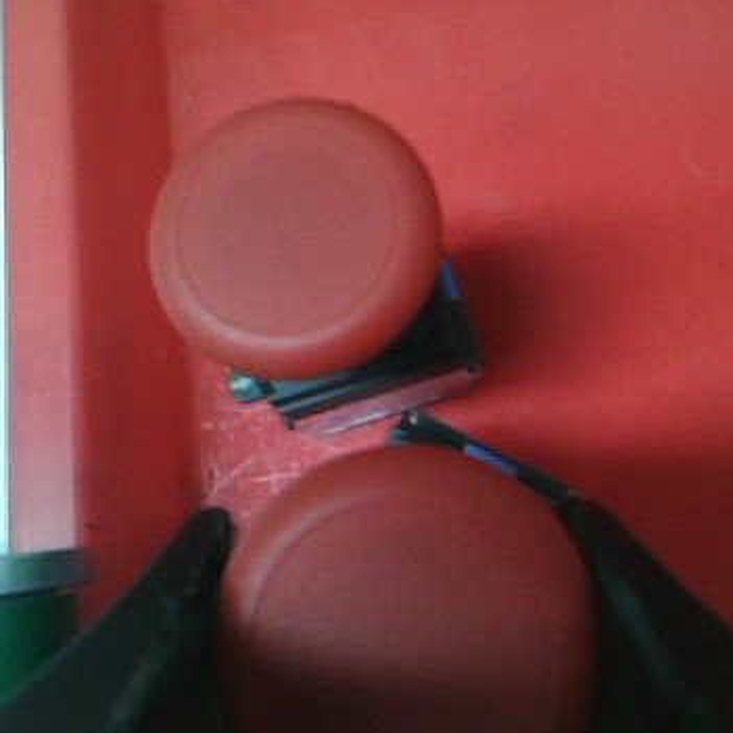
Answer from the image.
[request] With the red cap seen at (297, 226) as the goal, is the required motion of the red tray seen at (727, 88) to the left or to the right in the image?
[reply] left
[request] Is the red cap seen at (297, 226) narrow enough to be grasped by fingers that can open only to 0.79 inches?
[reply] no
[request] If the robot picked up the red tray seen at (727, 88) and carried it over to the red cap seen at (297, 226), would it move up or down in the image?
[reply] down
[request] compared to the red cap seen at (297, 226), is the red tray seen at (727, 88) closer to or farther from the camera?
[reply] farther
